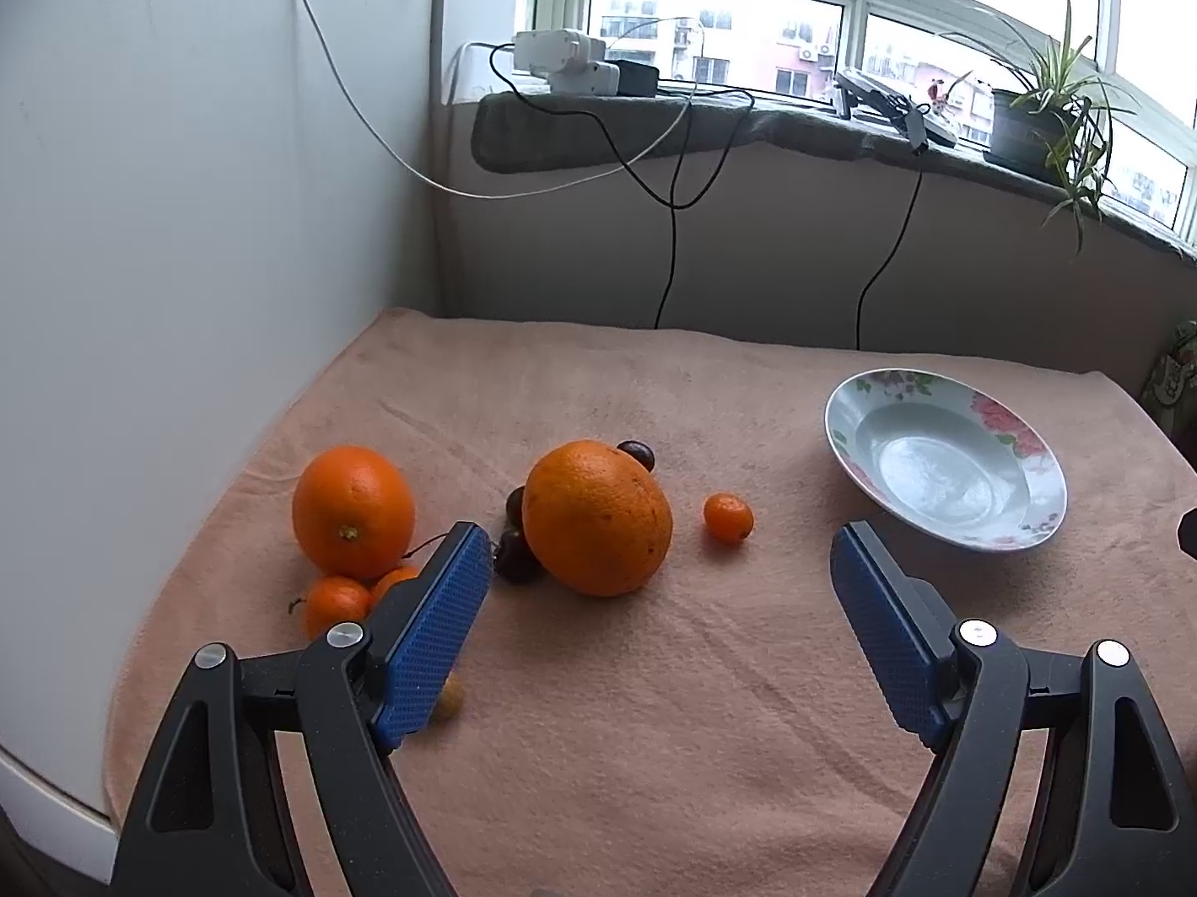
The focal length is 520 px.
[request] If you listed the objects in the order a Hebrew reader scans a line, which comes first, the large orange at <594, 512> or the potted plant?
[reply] the potted plant
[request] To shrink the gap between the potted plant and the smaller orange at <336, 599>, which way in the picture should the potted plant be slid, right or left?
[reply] left
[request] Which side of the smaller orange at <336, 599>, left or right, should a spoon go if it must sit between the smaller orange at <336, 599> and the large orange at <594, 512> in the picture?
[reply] right
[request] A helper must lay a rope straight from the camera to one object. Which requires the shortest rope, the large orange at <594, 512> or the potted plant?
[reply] the large orange
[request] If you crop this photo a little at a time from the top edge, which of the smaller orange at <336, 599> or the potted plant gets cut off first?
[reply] the potted plant
